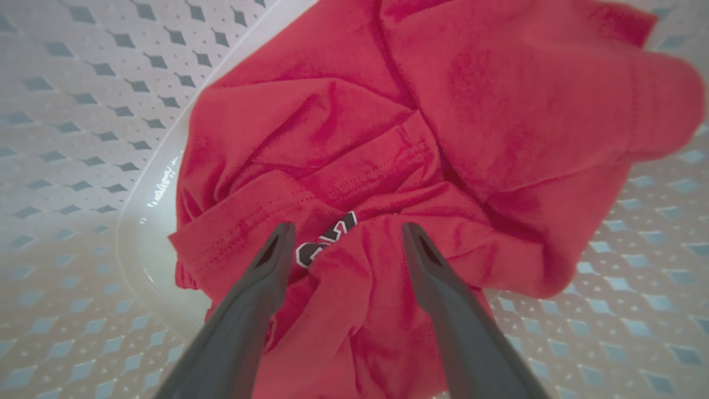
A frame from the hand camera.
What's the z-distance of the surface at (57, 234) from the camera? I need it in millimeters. ~121 mm
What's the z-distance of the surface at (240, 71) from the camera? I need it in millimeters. ~129 mm
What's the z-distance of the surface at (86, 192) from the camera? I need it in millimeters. ~121 mm
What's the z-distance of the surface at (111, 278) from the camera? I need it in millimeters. ~145 mm
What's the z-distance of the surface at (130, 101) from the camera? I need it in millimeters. ~110 mm
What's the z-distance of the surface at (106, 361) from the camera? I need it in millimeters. ~134 mm
